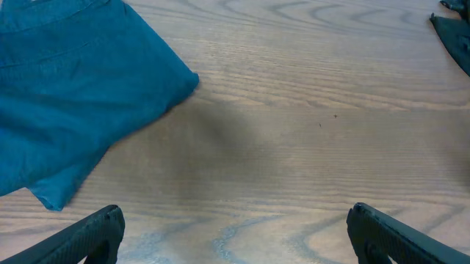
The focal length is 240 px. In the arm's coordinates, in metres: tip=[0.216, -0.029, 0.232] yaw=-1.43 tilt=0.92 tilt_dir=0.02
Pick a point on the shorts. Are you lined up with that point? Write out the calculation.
Shorts: at (67, 96)
Spot straight below the gripper: (205, 238)
Offset right in the image: about -0.189 m
Offset up in the image: about 0.159 m
Image right, in the arm's axes = (cos(yaw), sin(yaw)) = (cos(-1.43), sin(-1.43)) = (0.140, -0.990)
Image up, in the arm's axes = (-sin(yaw), cos(yaw)) = (0.990, 0.140)
Move = offset right * image right + offset up * image up = -0.189 * (0.140, -0.990) + 0.159 * (0.990, 0.140) = (0.131, 0.209) m
Goal = tip + move = (0.216, -0.029) + (0.131, 0.209) = (0.347, 0.180) m
Length of the move = sqrt(0.131^2 + 0.209^2) = 0.247 m
Lined up (within 0.02 m)? 0.247 >= 0.02, so no
